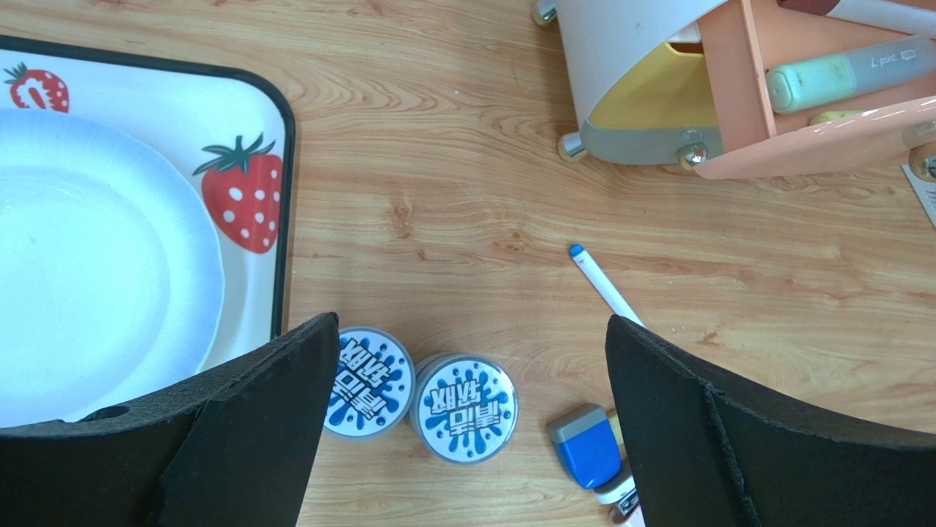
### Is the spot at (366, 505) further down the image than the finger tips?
Yes

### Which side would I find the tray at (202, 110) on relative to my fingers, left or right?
Left

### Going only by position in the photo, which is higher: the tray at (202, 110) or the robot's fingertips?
The tray at (202, 110)

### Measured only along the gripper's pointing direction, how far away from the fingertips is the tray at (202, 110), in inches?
Around 8.4 inches

